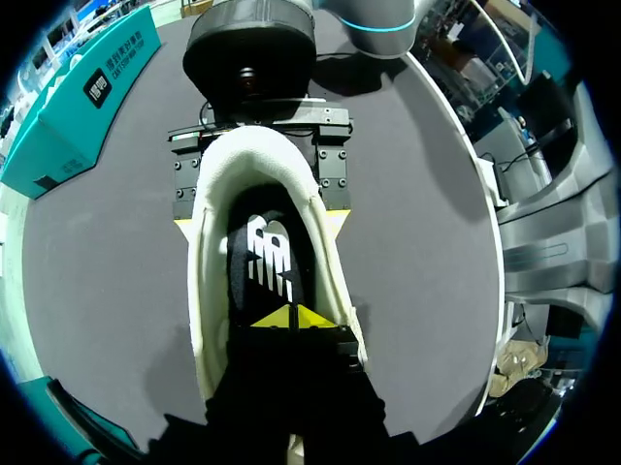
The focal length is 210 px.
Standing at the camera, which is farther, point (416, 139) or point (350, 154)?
point (416, 139)

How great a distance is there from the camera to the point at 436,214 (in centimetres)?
21.7

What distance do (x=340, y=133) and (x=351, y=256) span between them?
0.367 feet

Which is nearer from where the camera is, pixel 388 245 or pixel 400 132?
pixel 388 245

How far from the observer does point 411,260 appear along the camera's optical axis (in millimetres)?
199

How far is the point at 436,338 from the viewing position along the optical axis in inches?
7.27

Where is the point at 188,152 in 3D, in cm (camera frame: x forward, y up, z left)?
(12.4, 5.8, 8.3)

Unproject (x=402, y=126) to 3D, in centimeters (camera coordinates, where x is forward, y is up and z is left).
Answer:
(24.1, 15.1, -14.0)

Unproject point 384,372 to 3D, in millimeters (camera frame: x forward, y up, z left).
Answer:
(169, -150, -87)

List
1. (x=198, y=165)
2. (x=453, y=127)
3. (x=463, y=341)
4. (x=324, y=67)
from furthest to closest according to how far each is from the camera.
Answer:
(x=453, y=127)
(x=324, y=67)
(x=463, y=341)
(x=198, y=165)

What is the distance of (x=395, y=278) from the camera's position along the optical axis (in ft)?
0.628

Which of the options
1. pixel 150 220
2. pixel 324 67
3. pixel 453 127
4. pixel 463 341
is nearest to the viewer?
pixel 150 220

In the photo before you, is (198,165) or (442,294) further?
(442,294)

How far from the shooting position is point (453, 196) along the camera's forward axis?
23.0cm

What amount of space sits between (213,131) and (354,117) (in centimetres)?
18.3

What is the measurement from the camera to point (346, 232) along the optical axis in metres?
0.194

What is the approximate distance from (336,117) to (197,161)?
10.1cm

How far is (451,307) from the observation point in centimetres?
19.6

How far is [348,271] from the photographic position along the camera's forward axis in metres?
0.186

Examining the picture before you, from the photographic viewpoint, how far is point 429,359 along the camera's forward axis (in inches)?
7.01

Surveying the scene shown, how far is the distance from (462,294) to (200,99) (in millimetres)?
435

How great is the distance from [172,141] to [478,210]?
15.54 inches

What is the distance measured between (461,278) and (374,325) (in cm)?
14.4
